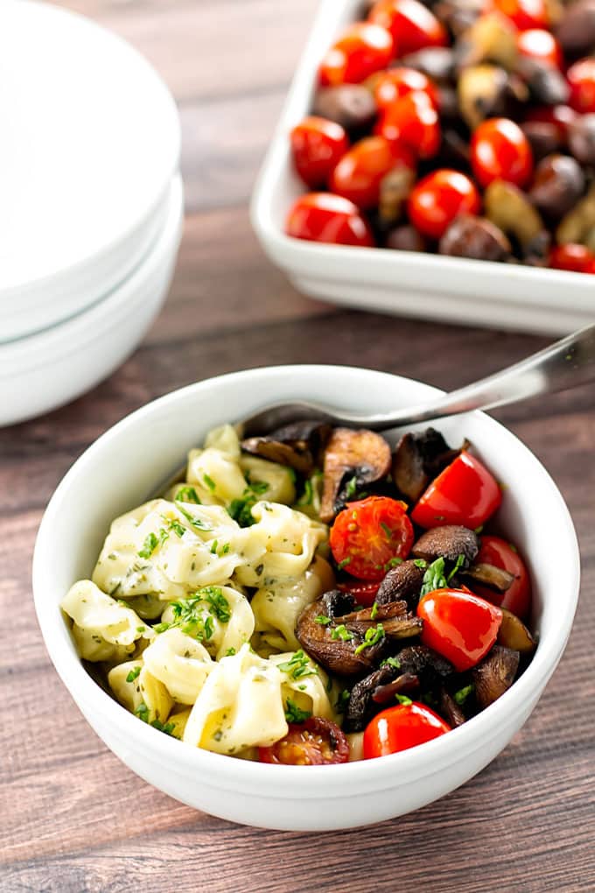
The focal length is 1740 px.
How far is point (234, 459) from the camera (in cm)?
55.3
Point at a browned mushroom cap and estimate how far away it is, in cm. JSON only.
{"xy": [352, 463], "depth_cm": 54.4}
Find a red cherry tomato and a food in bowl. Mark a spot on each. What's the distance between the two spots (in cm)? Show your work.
Red cherry tomato: pixel (309, 745), depth: about 47.7 cm
Food in bowl: pixel (308, 597), depth: about 51.8 cm
Difference in the image plane: about 3.7 cm
Depth difference = 51.8 - 47.7 = 4.1 cm
Straight-line distance = sqrt(difference in the image plane^2 + depth difference^2) = sqrt(3.7^2 + 4.1^2) = 5.5 cm
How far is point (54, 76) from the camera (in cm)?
64.5
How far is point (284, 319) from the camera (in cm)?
68.0
